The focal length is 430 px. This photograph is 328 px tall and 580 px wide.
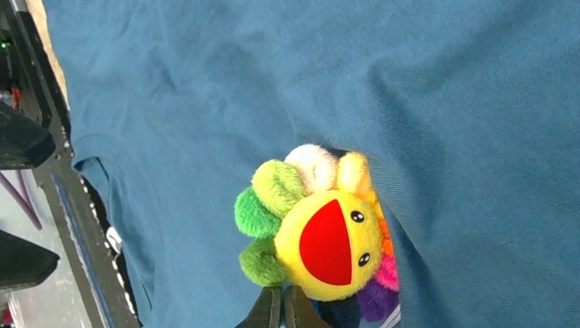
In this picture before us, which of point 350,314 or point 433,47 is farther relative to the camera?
point 350,314

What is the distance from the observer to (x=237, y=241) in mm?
232

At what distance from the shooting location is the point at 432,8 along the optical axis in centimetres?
13.6

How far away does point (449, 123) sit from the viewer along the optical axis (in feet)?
0.45

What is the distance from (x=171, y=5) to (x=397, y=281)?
18.5 centimetres

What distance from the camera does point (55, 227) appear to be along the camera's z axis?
18.97 inches

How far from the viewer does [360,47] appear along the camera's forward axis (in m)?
0.16

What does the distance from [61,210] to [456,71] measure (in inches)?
17.30

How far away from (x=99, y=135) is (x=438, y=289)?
0.29 m

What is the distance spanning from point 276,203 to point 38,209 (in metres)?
0.49

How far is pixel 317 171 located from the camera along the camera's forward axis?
152 millimetres

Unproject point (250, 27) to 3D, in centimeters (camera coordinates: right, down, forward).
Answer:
(-1.8, -6.2, 19.9)

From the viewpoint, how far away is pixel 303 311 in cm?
10.9

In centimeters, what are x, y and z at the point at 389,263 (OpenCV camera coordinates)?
(3.6, 3.6, 15.5)

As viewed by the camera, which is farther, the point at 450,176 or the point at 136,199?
the point at 136,199

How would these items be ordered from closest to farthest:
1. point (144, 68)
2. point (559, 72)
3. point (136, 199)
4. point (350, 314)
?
point (559, 72) → point (350, 314) → point (144, 68) → point (136, 199)

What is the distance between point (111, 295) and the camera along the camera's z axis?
0.39 meters

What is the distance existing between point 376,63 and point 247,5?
0.08m

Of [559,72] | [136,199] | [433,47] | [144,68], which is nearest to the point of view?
[559,72]

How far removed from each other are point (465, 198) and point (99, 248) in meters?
0.35

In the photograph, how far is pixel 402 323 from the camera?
0.507ft

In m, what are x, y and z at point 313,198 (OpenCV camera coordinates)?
(0.008, 0.012, 0.145)

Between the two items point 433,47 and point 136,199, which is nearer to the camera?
point 433,47
